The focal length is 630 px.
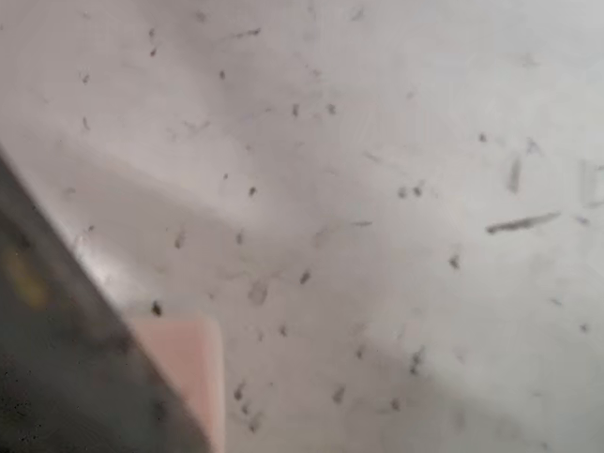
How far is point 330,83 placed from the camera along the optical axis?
0.121 metres

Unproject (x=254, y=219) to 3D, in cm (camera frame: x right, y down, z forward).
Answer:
(-0.9, -0.1, 11.5)

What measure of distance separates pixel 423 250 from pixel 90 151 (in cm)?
6.1

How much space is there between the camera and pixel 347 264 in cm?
11.6

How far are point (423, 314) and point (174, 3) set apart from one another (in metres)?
0.070

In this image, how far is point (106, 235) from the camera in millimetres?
111

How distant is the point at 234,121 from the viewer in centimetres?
11.8

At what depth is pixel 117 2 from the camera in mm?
119

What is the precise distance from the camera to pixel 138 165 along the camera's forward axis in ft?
0.375

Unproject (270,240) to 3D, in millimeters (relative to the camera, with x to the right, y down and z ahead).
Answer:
(-7, 2, 115)

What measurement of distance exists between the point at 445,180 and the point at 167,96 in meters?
0.051

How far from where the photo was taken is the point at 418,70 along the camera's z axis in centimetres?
12.3

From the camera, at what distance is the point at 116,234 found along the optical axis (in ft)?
0.366

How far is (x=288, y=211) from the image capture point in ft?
0.381

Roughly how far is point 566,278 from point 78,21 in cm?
9.6

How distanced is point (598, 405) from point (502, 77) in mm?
53

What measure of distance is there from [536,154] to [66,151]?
8.3 centimetres

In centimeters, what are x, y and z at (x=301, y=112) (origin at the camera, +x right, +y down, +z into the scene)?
(-0.1, -1.9, 12.0)
